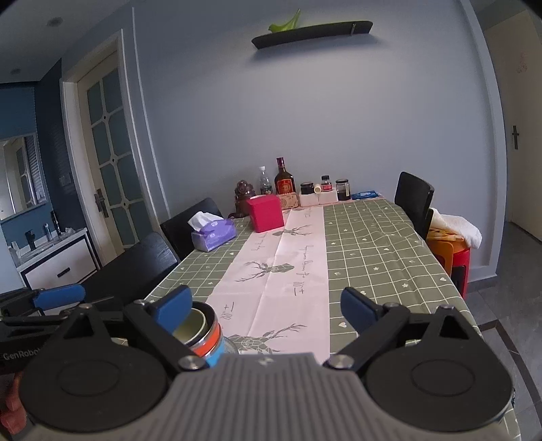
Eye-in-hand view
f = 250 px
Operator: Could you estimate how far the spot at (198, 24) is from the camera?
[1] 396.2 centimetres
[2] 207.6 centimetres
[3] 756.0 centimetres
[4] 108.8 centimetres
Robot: [4] 108.8 centimetres
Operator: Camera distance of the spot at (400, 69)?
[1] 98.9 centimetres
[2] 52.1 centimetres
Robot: [1] 98.9 centimetres
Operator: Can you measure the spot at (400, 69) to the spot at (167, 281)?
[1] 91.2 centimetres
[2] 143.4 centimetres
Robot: [2] 143.4 centimetres
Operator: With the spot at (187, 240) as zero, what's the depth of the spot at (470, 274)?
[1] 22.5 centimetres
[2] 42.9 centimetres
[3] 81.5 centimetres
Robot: [1] 22.5 centimetres
